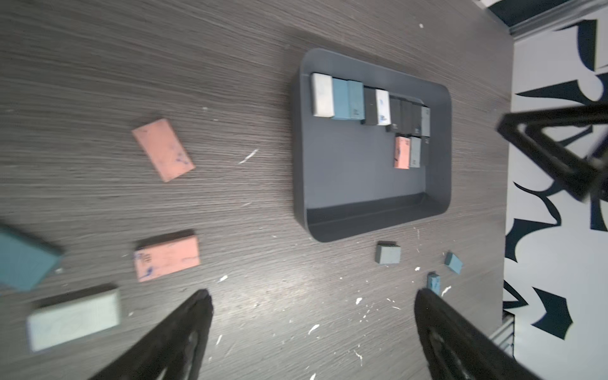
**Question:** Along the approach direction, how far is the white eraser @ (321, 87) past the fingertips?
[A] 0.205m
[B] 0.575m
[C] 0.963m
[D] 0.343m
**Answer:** A

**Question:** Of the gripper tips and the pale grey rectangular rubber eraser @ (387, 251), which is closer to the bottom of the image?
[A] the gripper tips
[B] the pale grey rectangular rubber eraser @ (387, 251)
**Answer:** A

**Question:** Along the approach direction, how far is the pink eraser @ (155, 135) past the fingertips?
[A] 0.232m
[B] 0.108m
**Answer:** B

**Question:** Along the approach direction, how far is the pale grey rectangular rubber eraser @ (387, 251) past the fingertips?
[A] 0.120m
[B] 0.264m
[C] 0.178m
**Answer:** C

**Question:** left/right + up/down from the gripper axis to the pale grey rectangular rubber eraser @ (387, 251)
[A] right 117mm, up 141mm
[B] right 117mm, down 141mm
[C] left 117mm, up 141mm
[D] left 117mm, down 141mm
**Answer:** B

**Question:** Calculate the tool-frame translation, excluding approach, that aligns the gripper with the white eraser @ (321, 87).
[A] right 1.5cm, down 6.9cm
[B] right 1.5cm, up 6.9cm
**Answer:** B

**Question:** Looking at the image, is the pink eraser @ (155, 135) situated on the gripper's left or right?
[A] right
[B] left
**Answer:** B

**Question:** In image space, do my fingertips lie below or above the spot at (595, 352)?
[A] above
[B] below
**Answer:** A

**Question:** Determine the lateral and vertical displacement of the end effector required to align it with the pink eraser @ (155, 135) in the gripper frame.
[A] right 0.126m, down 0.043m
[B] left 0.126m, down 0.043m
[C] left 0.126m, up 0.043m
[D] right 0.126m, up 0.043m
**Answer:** C

